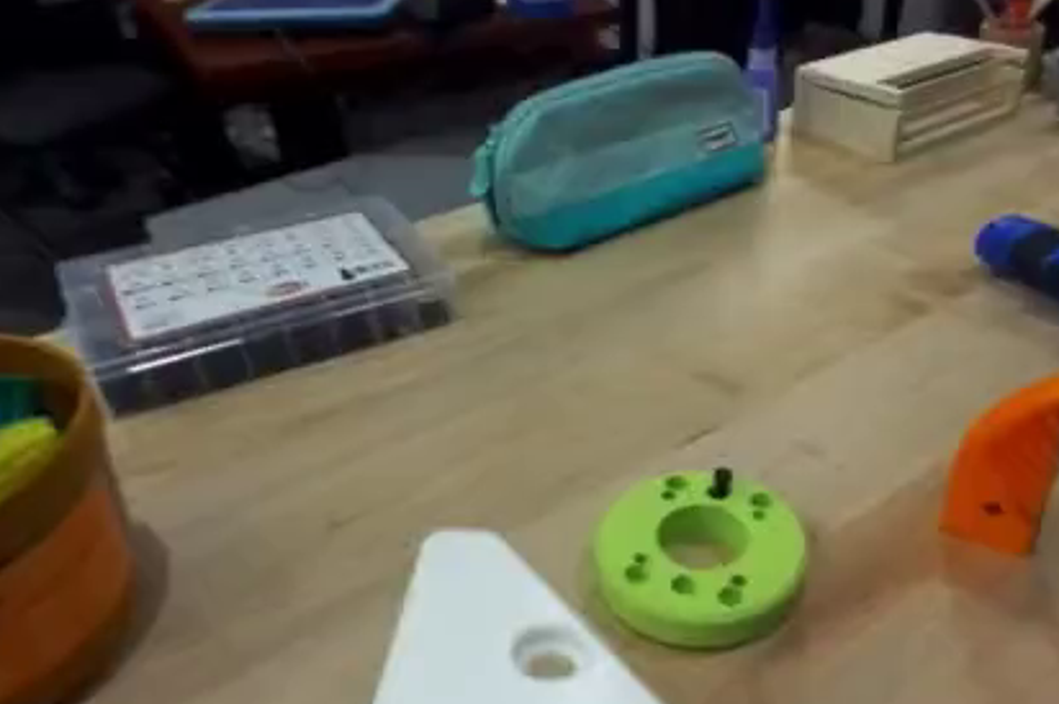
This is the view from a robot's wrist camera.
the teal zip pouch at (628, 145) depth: 0.657 m
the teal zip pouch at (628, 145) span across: 0.103 m
